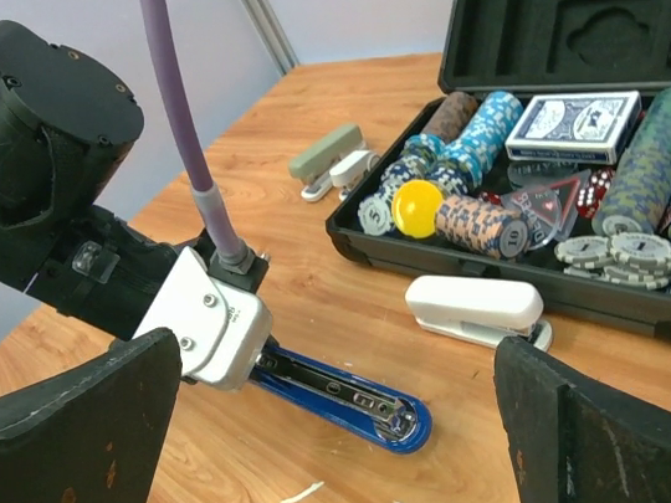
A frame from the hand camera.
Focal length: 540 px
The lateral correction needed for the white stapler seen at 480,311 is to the right.
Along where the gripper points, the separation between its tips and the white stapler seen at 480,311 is 129 mm.
